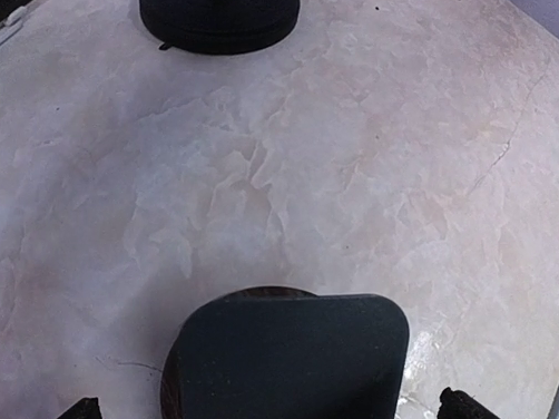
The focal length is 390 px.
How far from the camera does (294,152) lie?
20.7 cm

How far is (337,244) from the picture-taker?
0.187 meters

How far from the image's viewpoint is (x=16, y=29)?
0.723 ft

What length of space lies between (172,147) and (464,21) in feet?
0.940

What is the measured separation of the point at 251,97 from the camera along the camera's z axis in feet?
0.719

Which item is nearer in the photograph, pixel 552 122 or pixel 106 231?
pixel 106 231

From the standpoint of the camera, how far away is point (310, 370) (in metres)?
0.104

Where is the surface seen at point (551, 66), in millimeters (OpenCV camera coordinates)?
(271, -145, 310)

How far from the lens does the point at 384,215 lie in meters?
0.198

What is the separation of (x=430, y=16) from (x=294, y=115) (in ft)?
0.607

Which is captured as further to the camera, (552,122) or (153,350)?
(552,122)

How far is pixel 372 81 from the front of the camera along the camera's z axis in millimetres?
241

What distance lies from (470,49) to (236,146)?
224 mm

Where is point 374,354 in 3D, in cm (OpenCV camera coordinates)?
(2.8, 4.2, 10.7)

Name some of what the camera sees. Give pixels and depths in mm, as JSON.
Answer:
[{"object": "phone stand", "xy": [288, 370], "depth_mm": 104}]

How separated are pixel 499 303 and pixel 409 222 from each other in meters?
0.069

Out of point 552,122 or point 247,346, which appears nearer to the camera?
point 247,346

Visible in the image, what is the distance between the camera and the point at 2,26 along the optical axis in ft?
0.685
